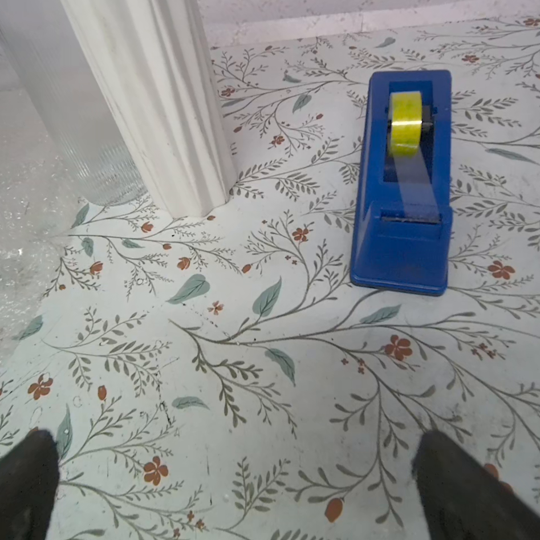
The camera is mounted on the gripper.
Operator: Need depth of the blue tape dispenser from the camera.
Robot: 22.0 centimeters
Operator: The blue tape dispenser — real length?
Robot: 15.6 centimeters
